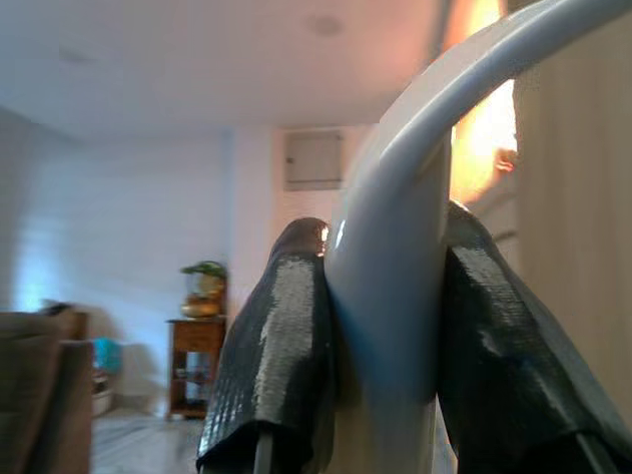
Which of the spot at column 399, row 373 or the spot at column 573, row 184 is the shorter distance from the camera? the spot at column 399, row 373
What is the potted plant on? A small wooden stand
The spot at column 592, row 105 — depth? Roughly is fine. 88 cm
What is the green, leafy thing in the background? It is a plant in a shiny golden pot.
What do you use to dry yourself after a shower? A towel
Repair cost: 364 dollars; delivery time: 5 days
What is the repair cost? 364 dollars
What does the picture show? A gripper with two dark fingers holds a smooth, pale curved object in a room with white walls, a small wooden stand and a sofa or chair at the left.
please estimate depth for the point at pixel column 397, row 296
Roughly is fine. 6 cm
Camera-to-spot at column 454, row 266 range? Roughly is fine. 7 cm
